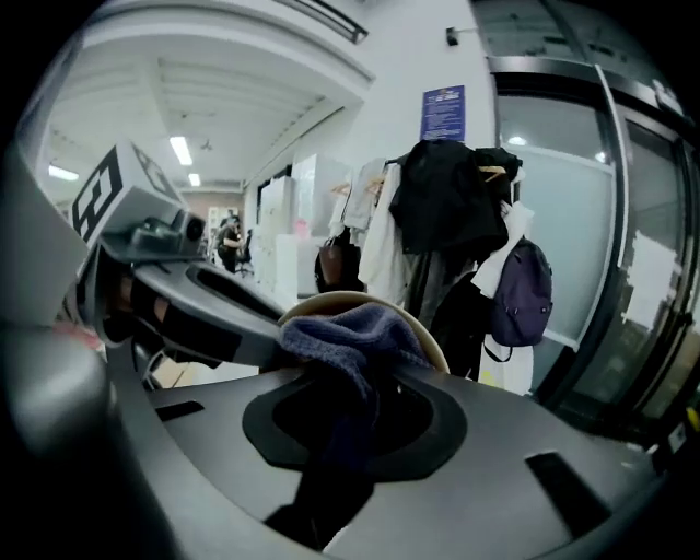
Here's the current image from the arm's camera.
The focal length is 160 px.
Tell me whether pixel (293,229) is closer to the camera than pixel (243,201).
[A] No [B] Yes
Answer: [B]
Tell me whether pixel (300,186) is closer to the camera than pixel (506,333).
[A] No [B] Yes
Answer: [A]
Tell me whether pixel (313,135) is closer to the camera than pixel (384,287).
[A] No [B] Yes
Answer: [A]
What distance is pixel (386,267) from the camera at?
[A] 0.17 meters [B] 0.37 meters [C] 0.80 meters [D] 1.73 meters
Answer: [C]
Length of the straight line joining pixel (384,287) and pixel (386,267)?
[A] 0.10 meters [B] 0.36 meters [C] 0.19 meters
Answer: [A]
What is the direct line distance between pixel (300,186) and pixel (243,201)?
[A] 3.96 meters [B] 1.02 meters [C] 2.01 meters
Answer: [A]
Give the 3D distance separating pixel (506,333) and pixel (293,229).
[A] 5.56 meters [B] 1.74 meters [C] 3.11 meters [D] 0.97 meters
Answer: [B]
